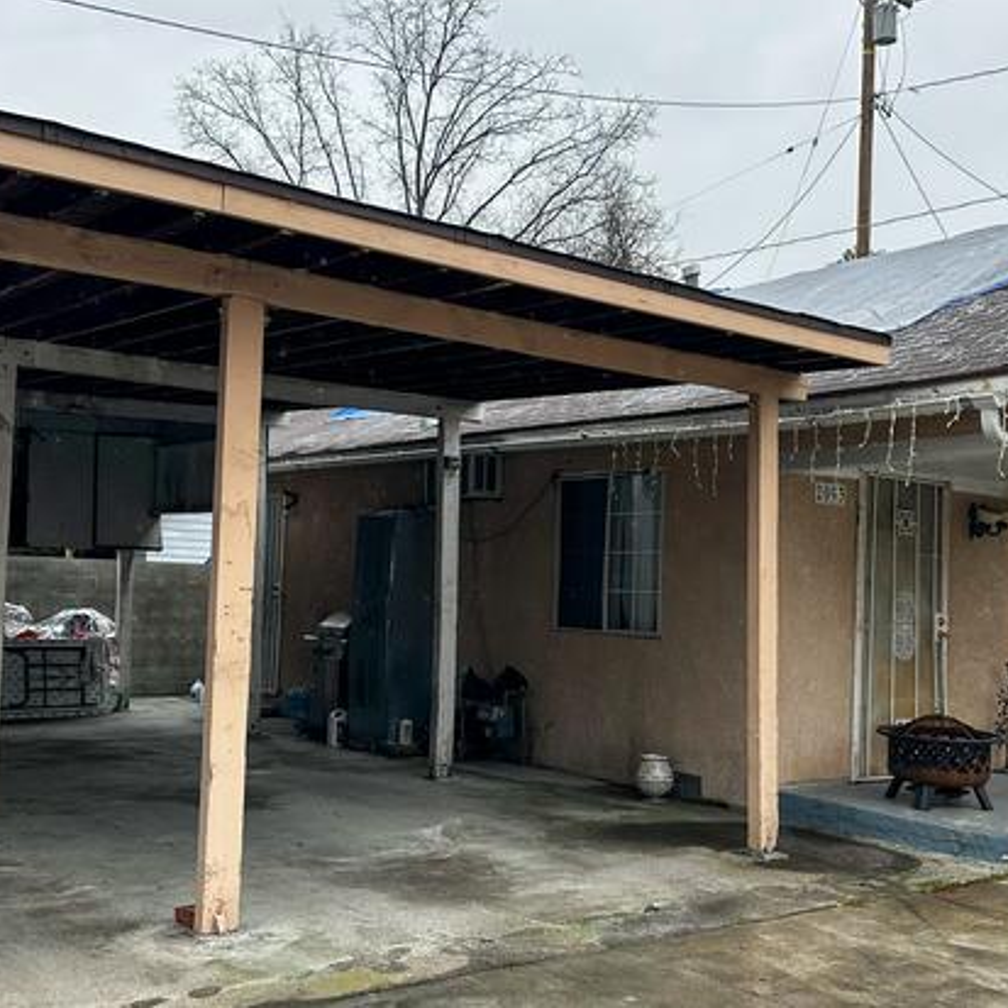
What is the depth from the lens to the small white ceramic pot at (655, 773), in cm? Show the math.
Opposite edges: (655, 752), (655, 799)
Actual span across the line of sight ≈ 31.5 cm
Apparent span = 799 - 752 = 47 px
Focal length ≈ 1370 px
Distance = focal length × actual span / apparent span = 1370 × 31.5 / 47 = 918.2 cm
